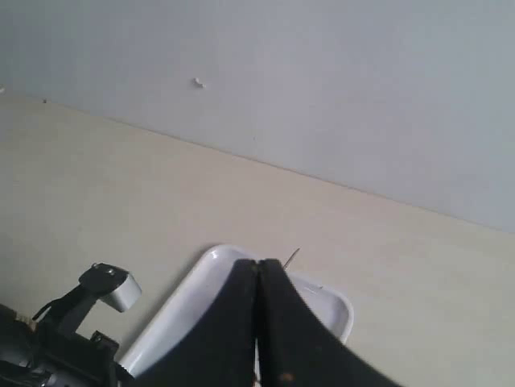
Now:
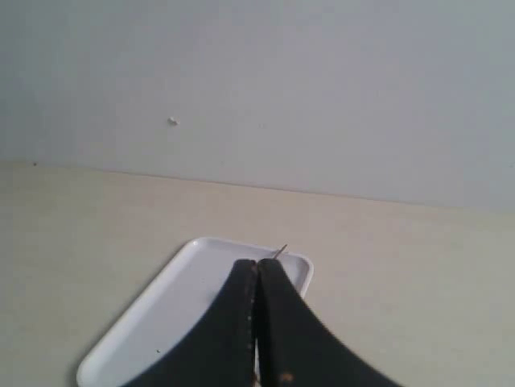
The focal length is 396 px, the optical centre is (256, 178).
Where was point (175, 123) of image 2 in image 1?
[201, 86]
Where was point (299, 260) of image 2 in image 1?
[338, 302]
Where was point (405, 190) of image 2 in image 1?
[481, 212]
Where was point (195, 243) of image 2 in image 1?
[213, 254]
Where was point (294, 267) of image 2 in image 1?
[330, 309]
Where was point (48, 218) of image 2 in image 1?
[55, 187]
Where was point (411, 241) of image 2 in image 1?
[479, 288]
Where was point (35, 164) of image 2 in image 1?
[44, 102]
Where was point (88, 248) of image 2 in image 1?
[96, 239]
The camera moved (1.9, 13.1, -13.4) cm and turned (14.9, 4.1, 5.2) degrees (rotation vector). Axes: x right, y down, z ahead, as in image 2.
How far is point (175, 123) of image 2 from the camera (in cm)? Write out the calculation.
Same point in image 1: (201, 86)
Lens distortion: small
With the camera's turn undone = (201, 86) rotated by (-14.9, -4.1, -5.2) degrees = (170, 197)
Parallax in y = 197 - 123 = 74 px
Pixels from centre = 197 - 178 = 19 px
Depth = (focal length × move down - pixels from centre × move ahead) / parallax = (396 × 13.1 - 19 × (-13.4)) / 74 = (5187.6 - (-254.6)) / 74 = 5442.2 / 74 = 73.5 cm
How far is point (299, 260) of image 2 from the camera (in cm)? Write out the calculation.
Same point in image 1: (338, 302)
Lens distortion: small
With the camera's turn undone = (338, 302) rotated by (-14.9, -4.1, -5.2) degrees = (334, 417)
Parallax in y = 417 - 260 = 157 px
Pixels from centre = 417 - 178 = 239 px
Depth = (focal length × move down - pixels from centre × move ahead) / parallax = (396 × 13.1 - 239 × (-13.4)) / 157 = (5187.6 - (-3202.6)) / 157 = 8390.2 / 157 = 53.4 cm
